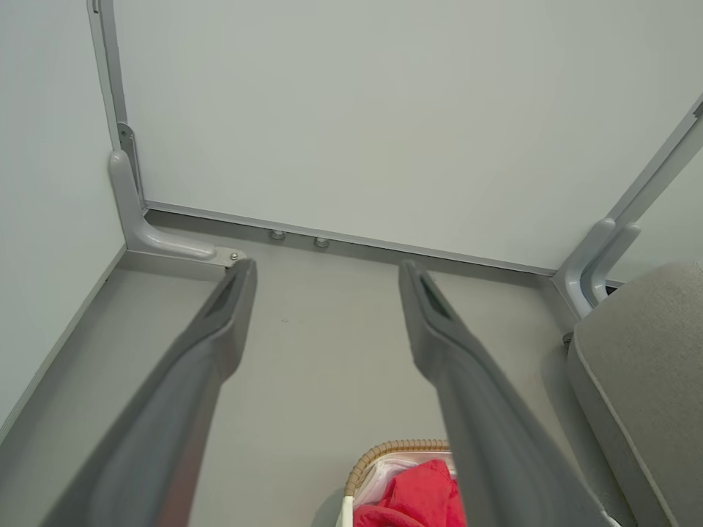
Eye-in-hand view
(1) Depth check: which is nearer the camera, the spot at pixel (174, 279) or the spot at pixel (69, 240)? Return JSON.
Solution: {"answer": "spot at pixel (69, 240)"}
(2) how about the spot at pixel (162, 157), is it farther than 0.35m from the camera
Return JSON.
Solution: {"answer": true}
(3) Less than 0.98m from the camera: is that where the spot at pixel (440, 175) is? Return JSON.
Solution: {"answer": true}
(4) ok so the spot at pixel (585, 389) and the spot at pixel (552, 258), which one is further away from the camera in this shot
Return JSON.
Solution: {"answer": "spot at pixel (552, 258)"}
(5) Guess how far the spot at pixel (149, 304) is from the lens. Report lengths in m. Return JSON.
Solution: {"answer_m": 0.575}
